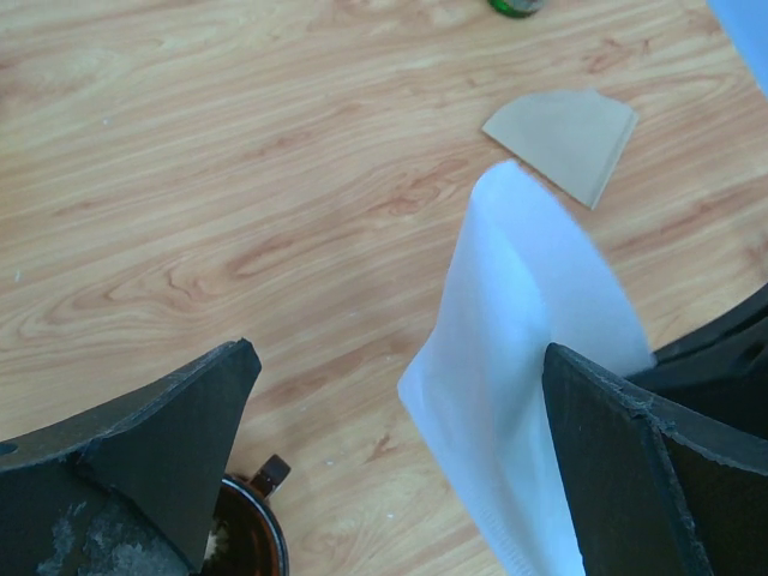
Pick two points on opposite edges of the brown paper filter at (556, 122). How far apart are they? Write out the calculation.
True size ≈ 10.5 cm
Edges: (518, 97), (616, 162)
Size in the image = sqrt((616 - 518)^2 + (162 - 97)^2) = 118 px
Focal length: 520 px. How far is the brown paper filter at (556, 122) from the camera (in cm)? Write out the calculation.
Depth = focal length * true size / size in the image = 520 * 10.5 / 118 = 46.3 cm
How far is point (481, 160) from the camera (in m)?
0.43
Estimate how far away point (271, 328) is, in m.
0.36
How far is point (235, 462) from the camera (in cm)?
33.6
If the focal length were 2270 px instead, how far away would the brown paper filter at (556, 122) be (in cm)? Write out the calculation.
Depth = focal length * true size / size in the image = 2270 * 10.5 / 118 = 202.0 cm
